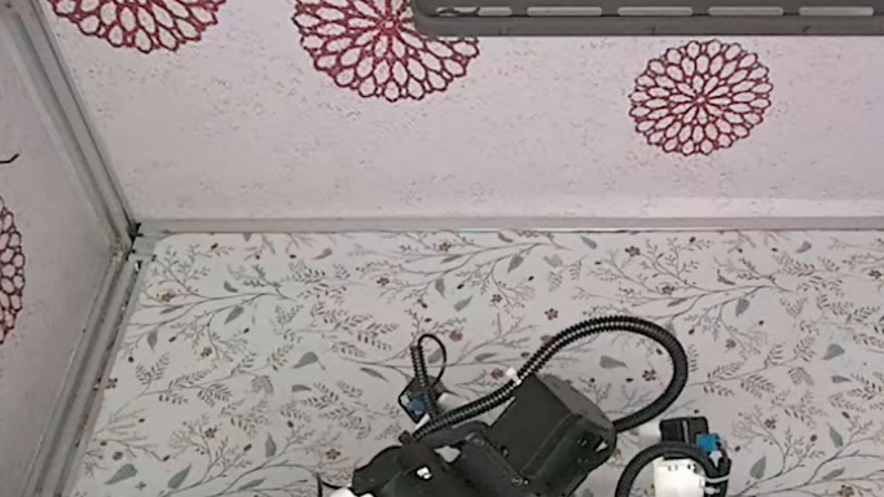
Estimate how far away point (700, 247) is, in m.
1.227
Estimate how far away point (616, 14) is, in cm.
95.1
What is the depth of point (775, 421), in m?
1.048
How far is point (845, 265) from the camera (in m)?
1.201
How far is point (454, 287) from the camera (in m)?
1.175
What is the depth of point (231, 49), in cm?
108.0
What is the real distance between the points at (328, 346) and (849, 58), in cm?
68.6
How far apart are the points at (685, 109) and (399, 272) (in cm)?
40.1
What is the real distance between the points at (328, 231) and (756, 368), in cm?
56.0
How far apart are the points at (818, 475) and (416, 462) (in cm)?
57.4
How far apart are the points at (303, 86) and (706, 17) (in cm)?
47.2
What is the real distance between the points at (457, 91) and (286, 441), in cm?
44.7
